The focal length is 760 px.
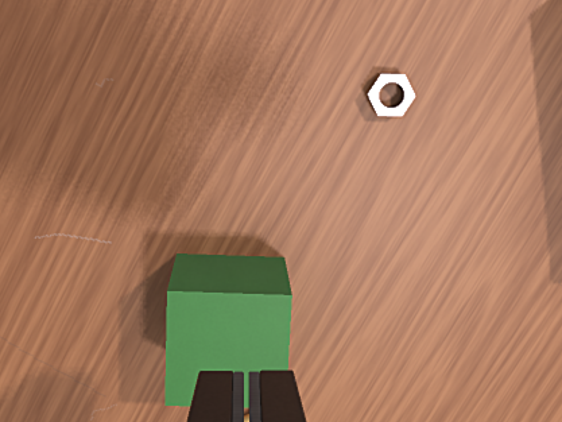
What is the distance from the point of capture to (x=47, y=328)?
0.258 m

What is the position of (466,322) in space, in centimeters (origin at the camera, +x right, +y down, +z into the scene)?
(6.4, 3.8, 26.6)

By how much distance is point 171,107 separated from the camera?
24.2 cm

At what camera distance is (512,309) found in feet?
0.872

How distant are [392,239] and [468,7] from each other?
78 mm

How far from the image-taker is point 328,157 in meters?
0.249

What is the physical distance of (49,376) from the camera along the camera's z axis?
262 mm

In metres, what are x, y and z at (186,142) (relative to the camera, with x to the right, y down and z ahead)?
(-0.031, -0.022, 0.245)

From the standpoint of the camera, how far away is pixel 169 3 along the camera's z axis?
23.4cm

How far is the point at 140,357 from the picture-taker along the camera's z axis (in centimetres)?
26.2

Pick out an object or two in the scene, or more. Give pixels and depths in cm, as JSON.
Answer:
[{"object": "nut", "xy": [402, 100], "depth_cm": 24.1}, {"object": "block", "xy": [225, 320], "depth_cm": 22.2}]

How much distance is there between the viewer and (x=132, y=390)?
0.870 feet
